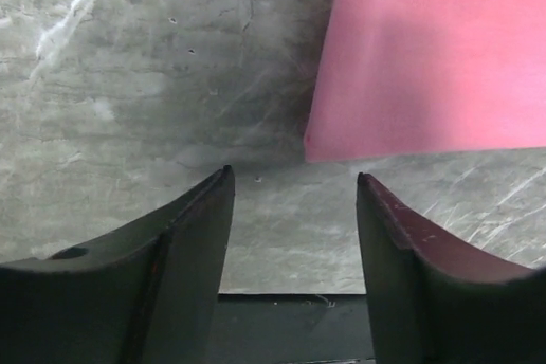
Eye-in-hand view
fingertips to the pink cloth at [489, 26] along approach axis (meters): 0.029
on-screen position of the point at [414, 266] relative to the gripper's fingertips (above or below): below
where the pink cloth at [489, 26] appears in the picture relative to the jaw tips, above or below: above
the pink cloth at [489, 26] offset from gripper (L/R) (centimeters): 6.3 right
